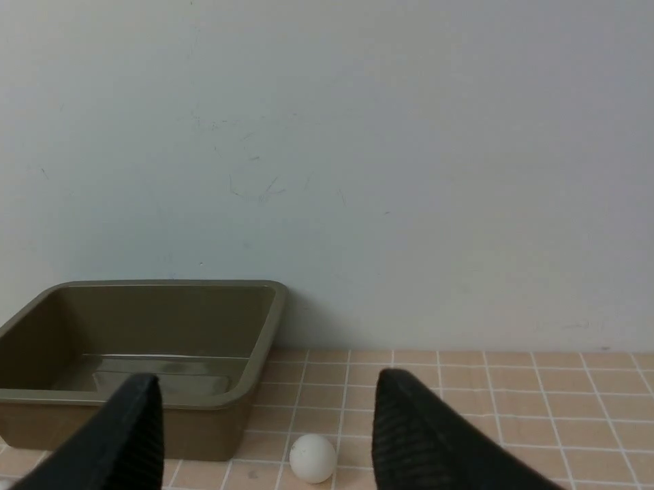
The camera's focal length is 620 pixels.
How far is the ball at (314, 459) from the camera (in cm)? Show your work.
Actual size: about 4.0 cm
Opposite edges: (289, 459), (336, 459)
Size in pixels = 336 - 289 = 47 px
Depth = focal length * actual size / size in pixels = 620 * 4.0 / 47 = 52.8 cm
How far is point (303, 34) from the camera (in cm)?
58.5
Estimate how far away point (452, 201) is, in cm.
62.1
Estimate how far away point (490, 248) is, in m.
0.633
